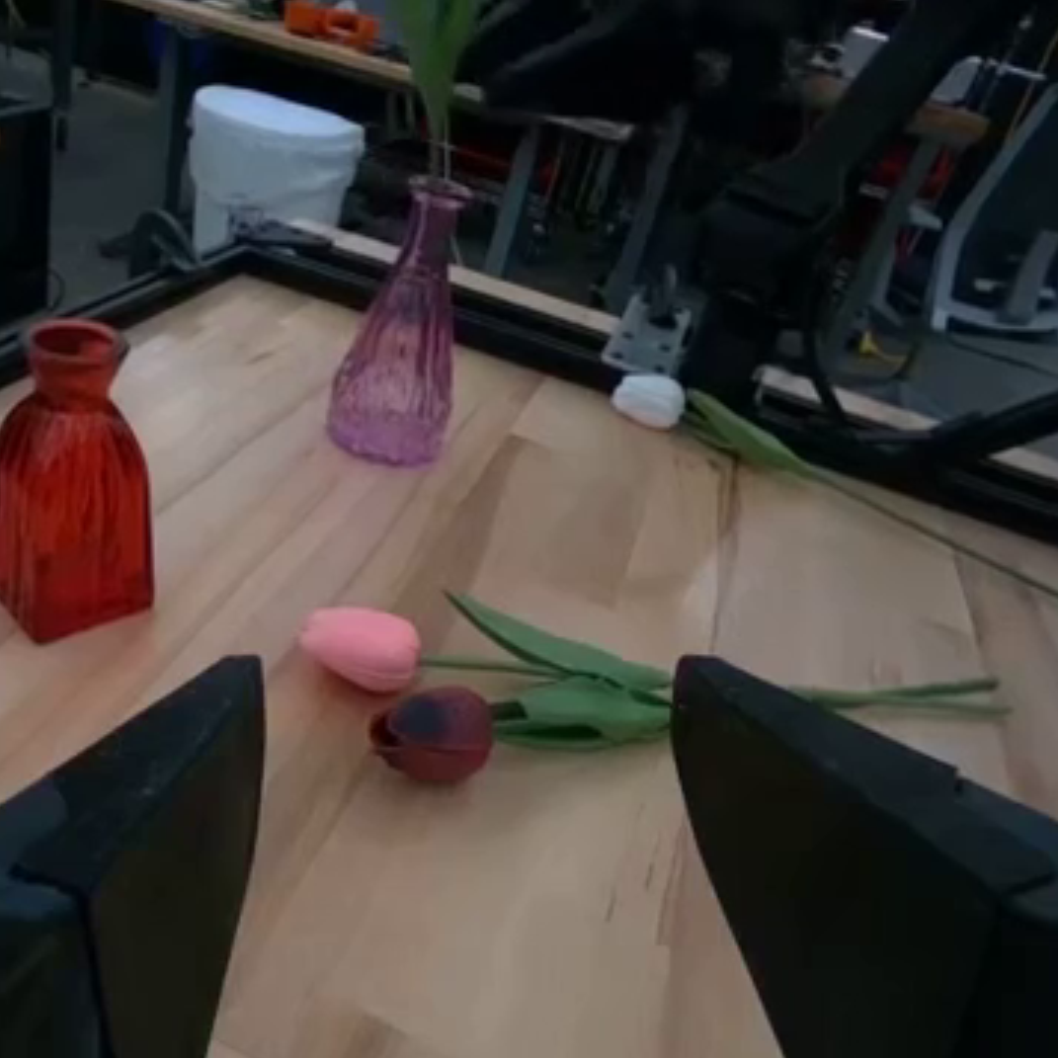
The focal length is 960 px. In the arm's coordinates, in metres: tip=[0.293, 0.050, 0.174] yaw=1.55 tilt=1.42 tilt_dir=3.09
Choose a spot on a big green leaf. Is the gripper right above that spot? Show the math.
Big green leaf: at (520, 638)
Going straight down, the gripper lands: below the image
Offset right in the image ≈ 0.082 m
Offset up in the image ≈ 0.256 m
Image right, in the arm's axes = (cos(yaw), sin(yaw)) = (cos(1.55), sin(1.55)) = (0.021, 1.000)
Image up, in the arm's axes = (-sin(yaw), cos(yaw)) = (-1.000, 0.021)
Move = offset right × image right + offset up × image up = 0.082 × (0.021, 1.000) + 0.256 × (-1.000, 0.021) = (-0.254, 0.087) m
New position = tip + move = (0.293, 0.050) + (-0.254, 0.087) = (0.039, 0.137) m
Distance to move = √((-0.254)² + 0.087²) = 0.268 m
Lined up (within 0.02 m)? 0.268 ≥ 0.02, so no
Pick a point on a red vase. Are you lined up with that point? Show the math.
Red vase: at (66, 561)
Going straight down, the gripper lands: below the image
Offset right in the image ≈ -0.100 m
Offset up in the image ≈ 0.210 m
Image right, in the arm's axes = (cos(yaw), sin(yaw)) = (cos(1.55), sin(1.55)) = (0.021, 1.000)
Image up, in the arm's axes = (-sin(yaw), cos(yaw)) = (-1.000, 0.021)
Move = offset right × image right + offset up × image up = -0.100 × (0.021, 1.000) + 0.210 × (-1.000, 0.021) = (-0.212, -0.096) m
New position = tip + move = (0.293, 0.050) + (-0.212, -0.096) = (0.081, -0.046) m
Distance to move = √((-0.212)² + (-0.096)²) = 0.233 m
Lined up (within 0.02 m)? 0.233 ≥ 0.02, so no
